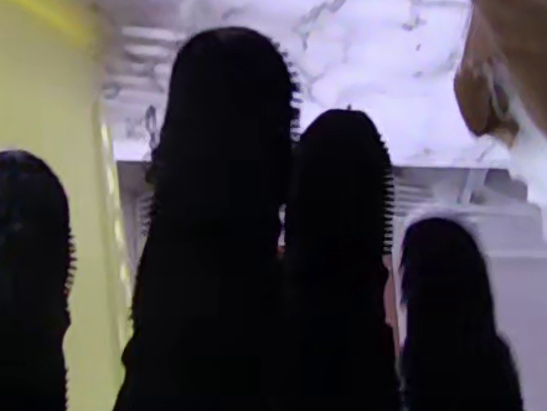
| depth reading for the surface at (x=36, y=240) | 10 cm |
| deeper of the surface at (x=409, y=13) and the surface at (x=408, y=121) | The surface at (x=408, y=121) |
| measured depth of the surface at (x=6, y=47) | 21 cm |
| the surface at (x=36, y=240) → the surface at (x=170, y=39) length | 18 cm |
